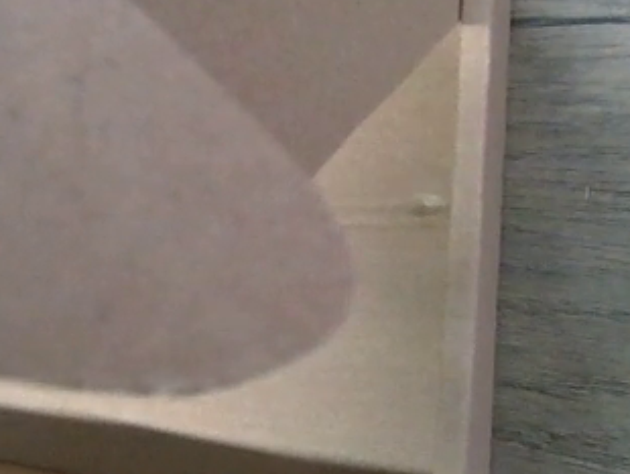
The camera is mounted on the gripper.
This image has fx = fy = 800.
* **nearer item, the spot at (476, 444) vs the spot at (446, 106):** The spot at (476, 444).
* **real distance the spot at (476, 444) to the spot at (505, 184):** 5.5 cm.
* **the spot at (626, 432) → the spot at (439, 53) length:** 8.7 cm.
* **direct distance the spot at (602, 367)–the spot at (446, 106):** 6.2 cm.
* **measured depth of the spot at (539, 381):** 16.4 cm.
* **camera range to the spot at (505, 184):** 17.3 cm.
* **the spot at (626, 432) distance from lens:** 15.7 cm.
